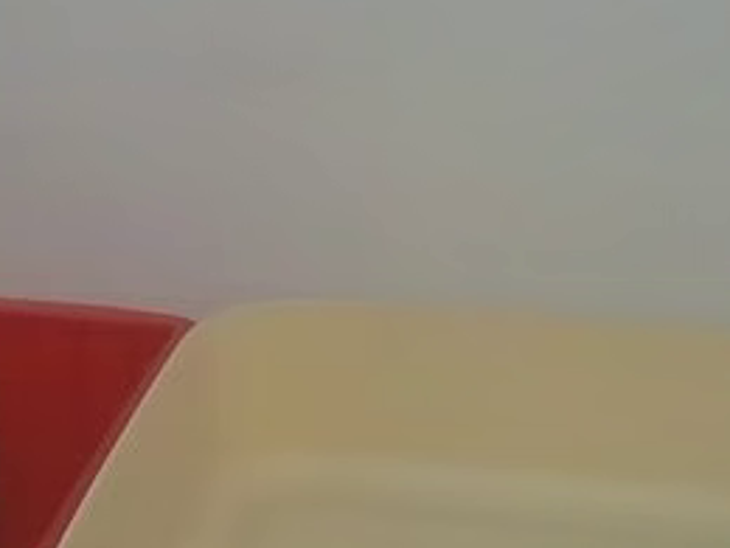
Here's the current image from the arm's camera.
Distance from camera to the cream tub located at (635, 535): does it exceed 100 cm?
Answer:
no
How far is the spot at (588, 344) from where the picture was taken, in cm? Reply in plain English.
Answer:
The depth of the spot at (588, 344) is 46.4 cm.
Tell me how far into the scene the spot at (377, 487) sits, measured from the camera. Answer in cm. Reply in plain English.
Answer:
The spot at (377, 487) sits 46.1 cm from the camera.
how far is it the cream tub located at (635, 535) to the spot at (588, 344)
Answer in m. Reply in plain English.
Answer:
The cream tub located at (635, 535) and the spot at (588, 344) are 0.078 m apart.
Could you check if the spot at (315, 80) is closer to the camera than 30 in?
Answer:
yes
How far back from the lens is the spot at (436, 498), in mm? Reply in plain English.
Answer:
Measured from the camera, the spot at (436, 498) is 459 mm away.
